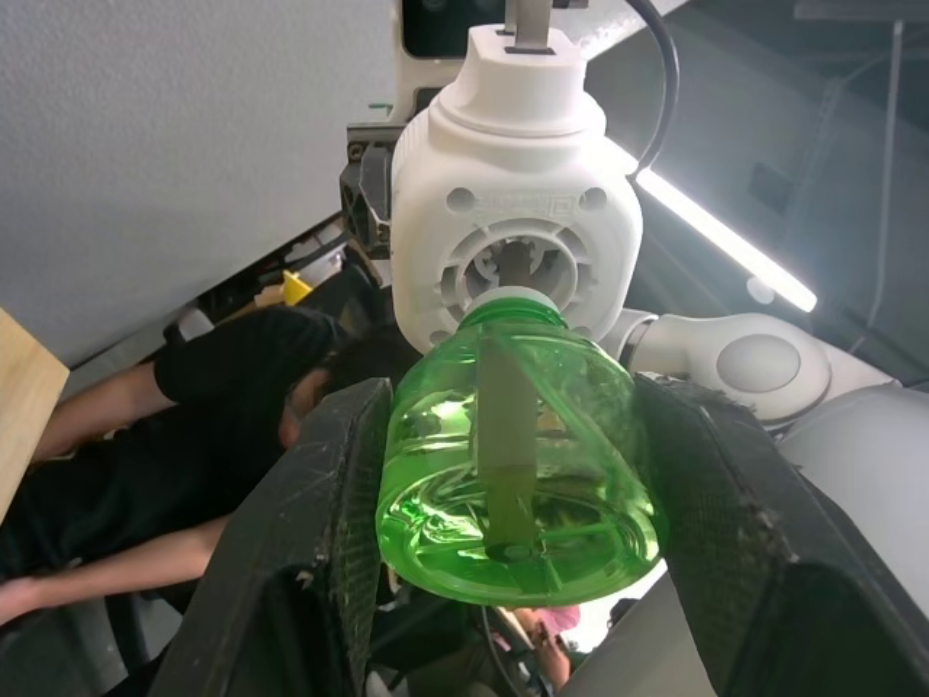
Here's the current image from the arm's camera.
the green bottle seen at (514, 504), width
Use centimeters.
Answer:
4.0 centimeters
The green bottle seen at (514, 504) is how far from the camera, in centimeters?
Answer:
8.6 centimeters
